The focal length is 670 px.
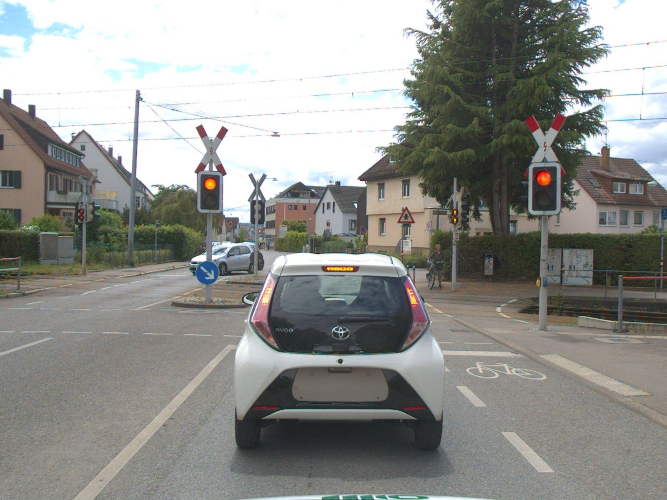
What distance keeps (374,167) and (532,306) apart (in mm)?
37146

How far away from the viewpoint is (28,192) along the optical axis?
53494 mm

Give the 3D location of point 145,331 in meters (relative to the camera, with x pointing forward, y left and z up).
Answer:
(12.06, 3.36, -1.39)

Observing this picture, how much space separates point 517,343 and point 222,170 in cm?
904

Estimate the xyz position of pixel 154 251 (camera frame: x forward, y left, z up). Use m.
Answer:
(47.37, 12.53, -0.12)

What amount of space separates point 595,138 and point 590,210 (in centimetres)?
3390

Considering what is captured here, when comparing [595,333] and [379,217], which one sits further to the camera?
[379,217]

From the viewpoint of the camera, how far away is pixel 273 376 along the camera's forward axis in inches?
192

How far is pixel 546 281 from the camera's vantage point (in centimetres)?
2649

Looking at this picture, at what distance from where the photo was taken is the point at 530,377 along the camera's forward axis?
8209 millimetres

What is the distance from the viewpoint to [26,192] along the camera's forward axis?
53.4 metres

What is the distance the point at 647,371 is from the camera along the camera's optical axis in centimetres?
853

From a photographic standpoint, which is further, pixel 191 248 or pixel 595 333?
pixel 191 248

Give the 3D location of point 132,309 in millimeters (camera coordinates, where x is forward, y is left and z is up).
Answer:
(16322, 4863, -1369)

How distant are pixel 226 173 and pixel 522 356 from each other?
9771 mm

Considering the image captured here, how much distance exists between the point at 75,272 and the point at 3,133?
28.2m

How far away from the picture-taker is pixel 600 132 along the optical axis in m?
26.0

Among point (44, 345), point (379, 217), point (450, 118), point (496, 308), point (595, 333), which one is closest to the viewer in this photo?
point (44, 345)

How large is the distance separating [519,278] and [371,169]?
31.6 metres

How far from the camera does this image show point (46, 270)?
3169cm

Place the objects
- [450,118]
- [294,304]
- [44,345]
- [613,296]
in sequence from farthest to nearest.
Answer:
[450,118] > [613,296] > [44,345] > [294,304]

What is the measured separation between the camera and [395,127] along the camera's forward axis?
94.7 ft

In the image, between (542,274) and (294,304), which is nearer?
(294,304)
